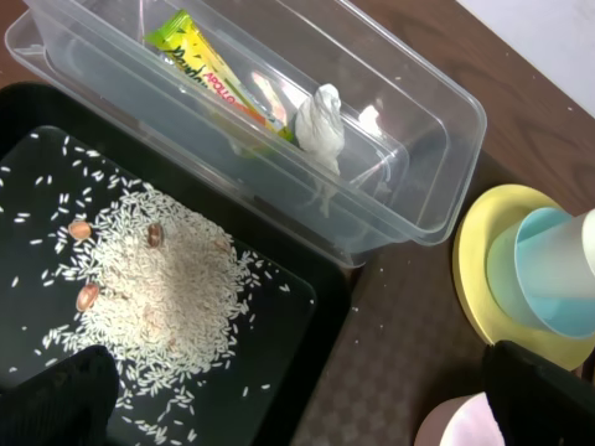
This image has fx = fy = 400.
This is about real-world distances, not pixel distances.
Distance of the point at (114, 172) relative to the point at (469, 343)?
Somewhere around 33.3 centimeters.
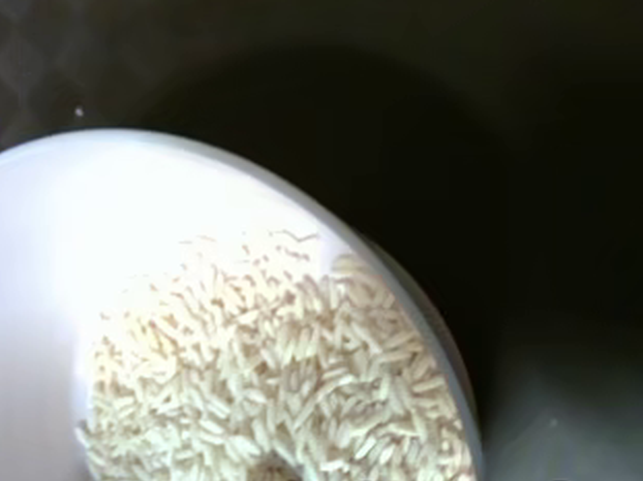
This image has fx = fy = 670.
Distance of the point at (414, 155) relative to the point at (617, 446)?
Somewhere around 7.3 centimeters.
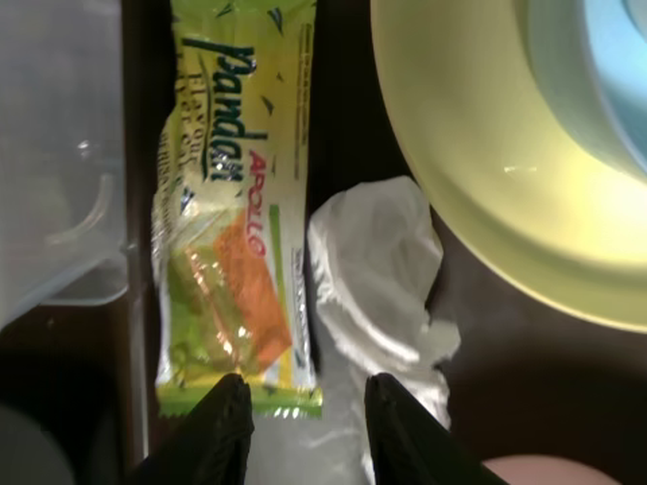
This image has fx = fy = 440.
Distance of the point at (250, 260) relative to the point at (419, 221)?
Somewhere around 5.5 centimeters.
